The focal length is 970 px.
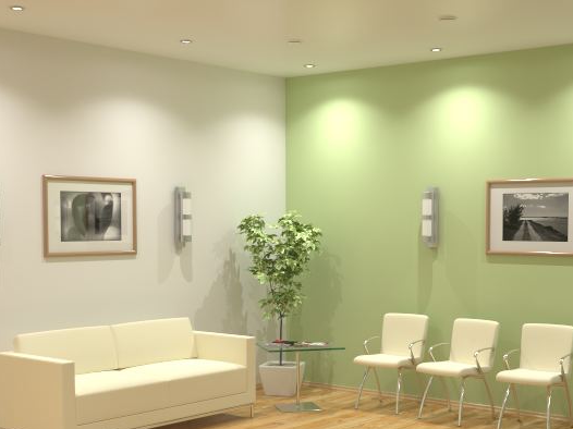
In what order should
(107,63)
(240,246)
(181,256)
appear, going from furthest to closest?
(240,246) → (181,256) → (107,63)

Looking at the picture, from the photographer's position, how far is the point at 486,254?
8.96 metres

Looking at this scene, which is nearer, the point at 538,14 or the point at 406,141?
the point at 538,14

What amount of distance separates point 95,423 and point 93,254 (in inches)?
70.8

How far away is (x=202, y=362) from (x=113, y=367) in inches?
31.8

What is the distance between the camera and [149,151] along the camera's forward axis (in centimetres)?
923

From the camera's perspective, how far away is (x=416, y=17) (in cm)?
748

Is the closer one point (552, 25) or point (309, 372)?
point (552, 25)

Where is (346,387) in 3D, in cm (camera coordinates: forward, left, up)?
(1007, -64, -182)

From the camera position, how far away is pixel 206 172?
32.1ft

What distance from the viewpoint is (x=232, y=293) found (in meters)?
10.0

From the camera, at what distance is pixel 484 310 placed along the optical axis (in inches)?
354

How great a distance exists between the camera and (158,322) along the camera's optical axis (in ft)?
29.0

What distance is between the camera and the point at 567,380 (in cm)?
842

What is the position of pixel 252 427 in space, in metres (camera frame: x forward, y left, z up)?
(8.33, 0.30, -1.85)

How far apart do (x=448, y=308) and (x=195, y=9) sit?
12.6 feet

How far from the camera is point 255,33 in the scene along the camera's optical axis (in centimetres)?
817

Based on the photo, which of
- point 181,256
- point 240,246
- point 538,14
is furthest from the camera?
point 240,246

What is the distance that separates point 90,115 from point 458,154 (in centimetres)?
341

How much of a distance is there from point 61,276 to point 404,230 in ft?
11.0

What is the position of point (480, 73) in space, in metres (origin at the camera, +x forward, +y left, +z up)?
(9.05, -1.82, 1.32)

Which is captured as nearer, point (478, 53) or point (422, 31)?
point (422, 31)

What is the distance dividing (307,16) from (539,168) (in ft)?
8.64
